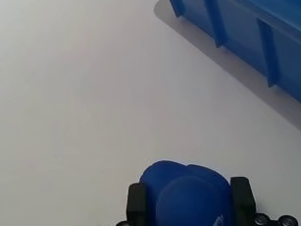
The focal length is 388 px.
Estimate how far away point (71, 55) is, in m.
0.287
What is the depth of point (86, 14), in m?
0.316
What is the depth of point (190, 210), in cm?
15.1
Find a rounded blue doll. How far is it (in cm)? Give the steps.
Pixel: (189, 221)
Edges: (149, 223), (233, 213)
Apparent span = sqrt((233 - 149)**2 + (223 - 213)**2) = 85 px
Real span ~ 3.5 cm
Distance from the camera = focal length * real span / apparent span = 388 * 3.5 / 85 = 16.0 cm
